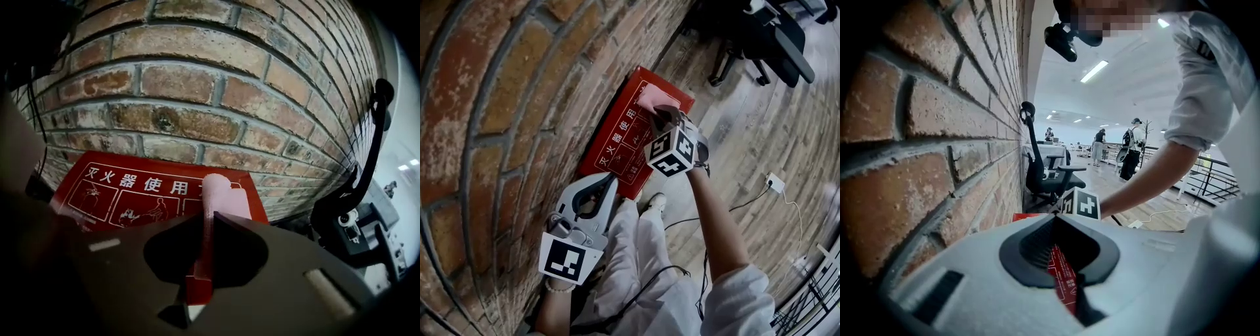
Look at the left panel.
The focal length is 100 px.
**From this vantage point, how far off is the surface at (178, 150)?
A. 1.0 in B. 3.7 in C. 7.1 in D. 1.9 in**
C

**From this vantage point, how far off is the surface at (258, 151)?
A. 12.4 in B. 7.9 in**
B

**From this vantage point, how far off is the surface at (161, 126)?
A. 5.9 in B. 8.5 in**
A

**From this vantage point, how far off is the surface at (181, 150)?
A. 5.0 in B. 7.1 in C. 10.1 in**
B

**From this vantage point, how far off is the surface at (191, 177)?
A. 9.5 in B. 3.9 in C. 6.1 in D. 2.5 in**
C

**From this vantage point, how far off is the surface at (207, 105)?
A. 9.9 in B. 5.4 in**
B

